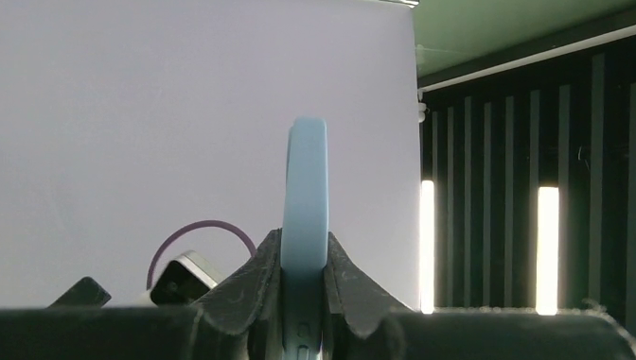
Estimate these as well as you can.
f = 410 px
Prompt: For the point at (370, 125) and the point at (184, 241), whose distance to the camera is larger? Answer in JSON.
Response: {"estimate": "point at (370, 125)"}

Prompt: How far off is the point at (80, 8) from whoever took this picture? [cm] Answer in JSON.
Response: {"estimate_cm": 75.5}

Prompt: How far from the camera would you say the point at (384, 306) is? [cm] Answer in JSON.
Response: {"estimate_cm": 7.7}

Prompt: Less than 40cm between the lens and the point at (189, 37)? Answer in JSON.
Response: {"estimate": false}

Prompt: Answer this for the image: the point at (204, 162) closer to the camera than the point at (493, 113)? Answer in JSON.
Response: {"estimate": true}

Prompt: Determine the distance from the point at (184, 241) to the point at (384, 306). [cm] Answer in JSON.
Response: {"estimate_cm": 80.9}

